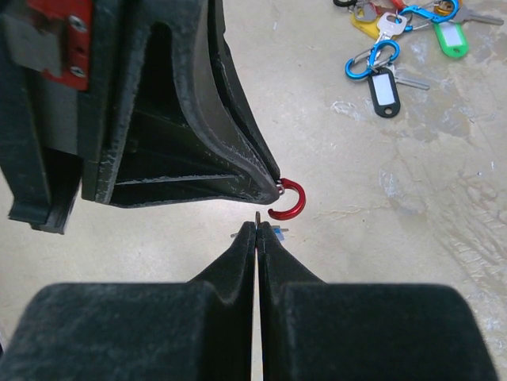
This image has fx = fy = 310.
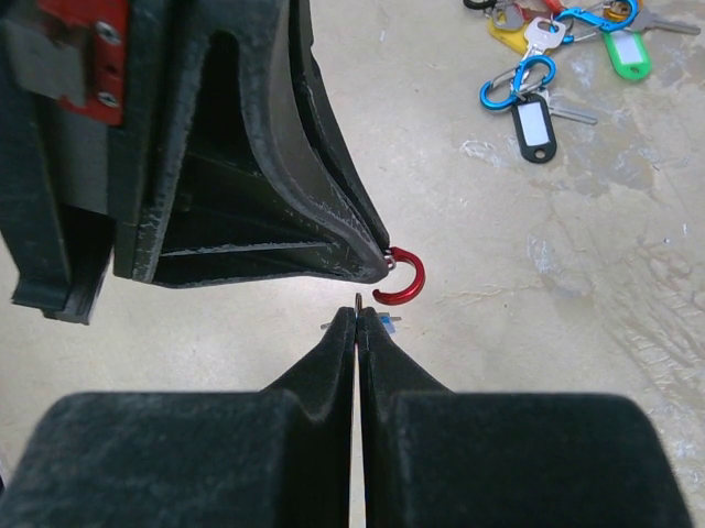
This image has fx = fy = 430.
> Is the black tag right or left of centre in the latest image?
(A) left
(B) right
B
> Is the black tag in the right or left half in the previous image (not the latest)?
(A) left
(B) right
B
